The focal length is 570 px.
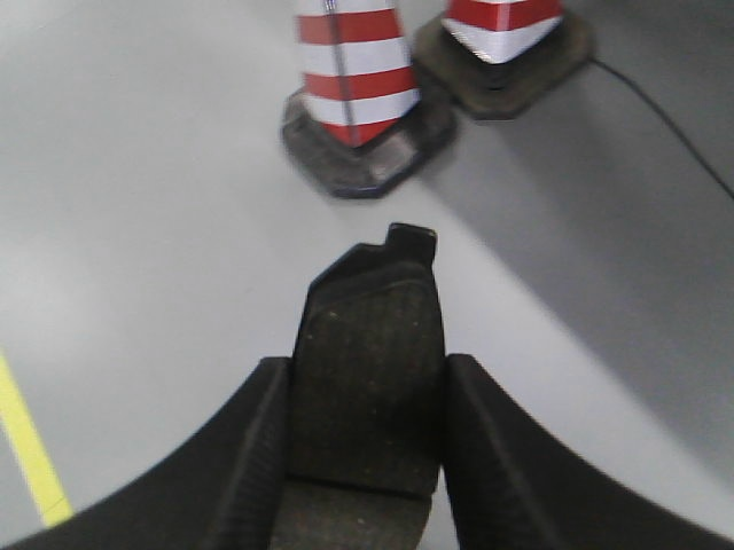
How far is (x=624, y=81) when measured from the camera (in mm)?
1291

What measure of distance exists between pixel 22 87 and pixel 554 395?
64.76 inches

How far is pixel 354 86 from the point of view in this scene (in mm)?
1090

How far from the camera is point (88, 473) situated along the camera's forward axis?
1.112 m

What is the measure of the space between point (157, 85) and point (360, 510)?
162.6 cm

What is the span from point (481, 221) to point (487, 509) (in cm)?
115.1

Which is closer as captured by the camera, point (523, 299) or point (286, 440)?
point (286, 440)

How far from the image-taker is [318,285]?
4.80 inches

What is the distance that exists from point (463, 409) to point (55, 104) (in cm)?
178.8

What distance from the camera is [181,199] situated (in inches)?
53.67

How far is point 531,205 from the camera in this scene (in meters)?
1.204

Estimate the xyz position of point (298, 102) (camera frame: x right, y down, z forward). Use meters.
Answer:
(-0.169, -0.365, 1.345)

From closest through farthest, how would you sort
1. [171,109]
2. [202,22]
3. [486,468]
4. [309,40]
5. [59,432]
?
[486,468] → [309,40] → [59,432] → [171,109] → [202,22]

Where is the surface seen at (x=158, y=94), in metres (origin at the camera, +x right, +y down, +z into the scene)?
(-0.567, -0.435, 1.529)

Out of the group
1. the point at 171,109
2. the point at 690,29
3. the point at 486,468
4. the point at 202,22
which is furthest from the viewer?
the point at 202,22

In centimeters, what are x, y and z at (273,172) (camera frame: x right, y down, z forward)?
(-23.0, -20.0, 134.9)

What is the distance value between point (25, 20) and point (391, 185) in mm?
1310

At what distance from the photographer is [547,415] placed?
102.0cm

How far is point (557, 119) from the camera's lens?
1279mm

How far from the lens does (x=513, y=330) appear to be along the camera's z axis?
110.0 cm

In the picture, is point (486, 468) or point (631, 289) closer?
point (486, 468)

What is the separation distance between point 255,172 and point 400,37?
49.0cm

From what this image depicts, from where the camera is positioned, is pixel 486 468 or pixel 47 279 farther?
pixel 47 279
